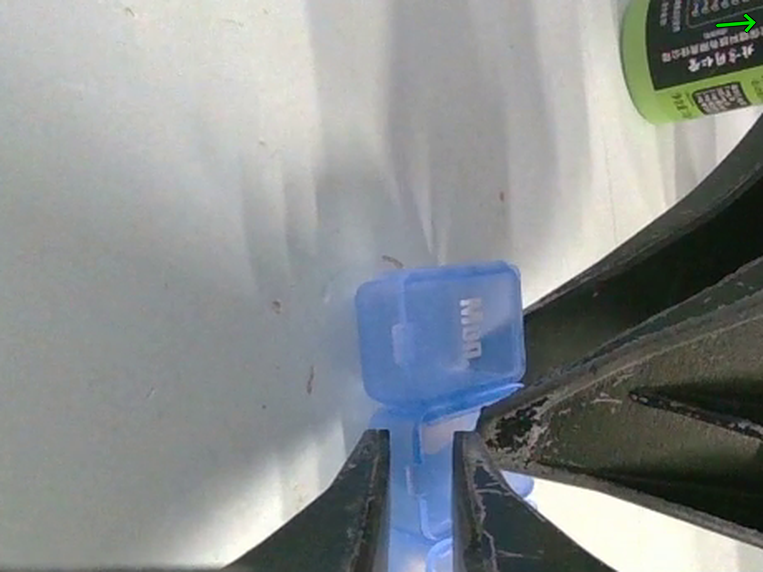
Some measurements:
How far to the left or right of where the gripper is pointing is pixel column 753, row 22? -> right 4.2 inches
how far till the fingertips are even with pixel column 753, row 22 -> 6.0 inches
